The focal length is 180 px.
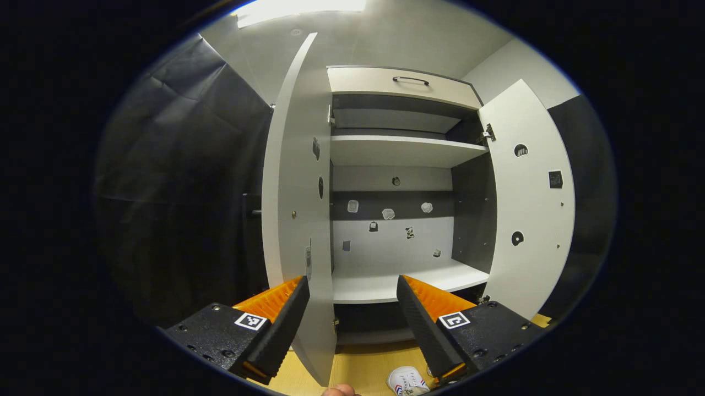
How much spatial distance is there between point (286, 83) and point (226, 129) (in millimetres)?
596

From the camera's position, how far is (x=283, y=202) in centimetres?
13.3

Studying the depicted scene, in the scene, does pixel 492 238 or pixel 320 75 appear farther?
pixel 492 238

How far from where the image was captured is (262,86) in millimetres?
994

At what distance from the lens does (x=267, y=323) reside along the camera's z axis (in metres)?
0.060

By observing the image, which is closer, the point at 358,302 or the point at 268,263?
the point at 268,263

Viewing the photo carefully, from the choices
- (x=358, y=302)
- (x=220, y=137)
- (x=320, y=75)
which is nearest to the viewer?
(x=320, y=75)

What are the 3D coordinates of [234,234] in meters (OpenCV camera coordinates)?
(-0.450, 0.146, 0.551)

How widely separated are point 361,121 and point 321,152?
1.321 ft

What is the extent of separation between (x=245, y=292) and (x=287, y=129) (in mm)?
747

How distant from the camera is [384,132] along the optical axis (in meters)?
0.662

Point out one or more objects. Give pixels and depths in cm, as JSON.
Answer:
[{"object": "open shoe cabinet", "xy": [396, 159], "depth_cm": 56.6}]

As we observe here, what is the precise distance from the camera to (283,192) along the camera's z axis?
0.133m

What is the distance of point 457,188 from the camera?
23.79 inches

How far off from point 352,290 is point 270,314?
407mm

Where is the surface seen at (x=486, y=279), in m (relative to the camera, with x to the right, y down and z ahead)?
(0.409, 0.274, 0.368)

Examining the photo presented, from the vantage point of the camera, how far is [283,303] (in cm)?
9.4

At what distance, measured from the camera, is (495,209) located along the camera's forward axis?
0.389 m
